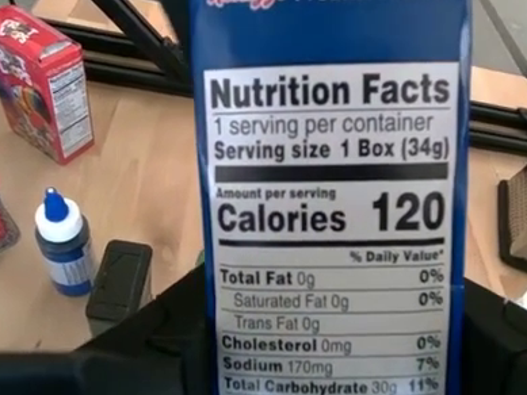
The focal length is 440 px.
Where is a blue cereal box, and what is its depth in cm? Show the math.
Position in the image: (329, 52)
Edges: (202, 192), (465, 192)
Span in the image = 465 - 202 = 263 px
True span: about 3.9 cm
Distance from the camera = focal length * true span / span in the image = 440 * 3.9 / 263 = 6.5 cm
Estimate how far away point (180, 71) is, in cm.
49.5
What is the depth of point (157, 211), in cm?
41.9
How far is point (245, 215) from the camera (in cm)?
6.7
